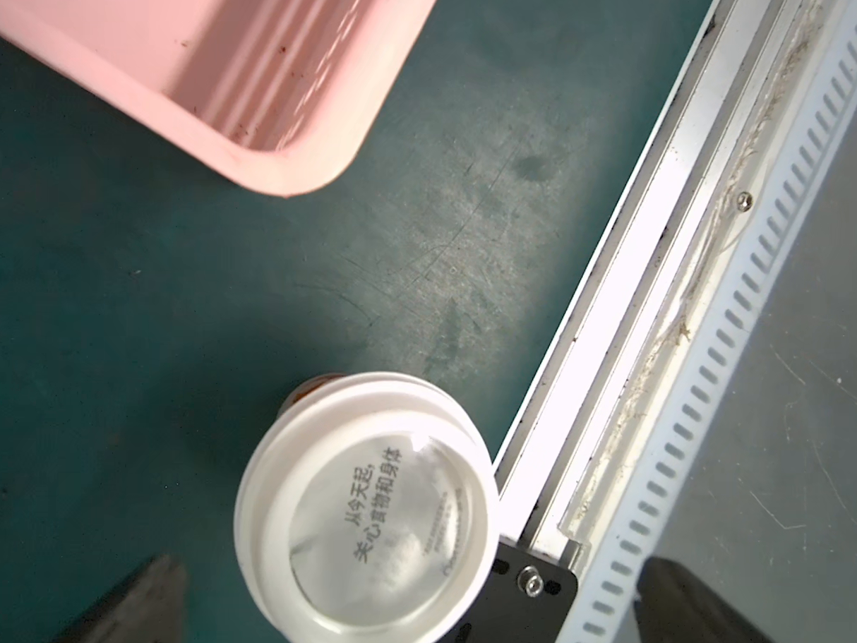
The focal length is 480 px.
aim check on the yogurt cup, tolerance 1 inch -> yes
Distance from the jaw tips to the yogurt cup along the approach axis? -> 1.1 inches
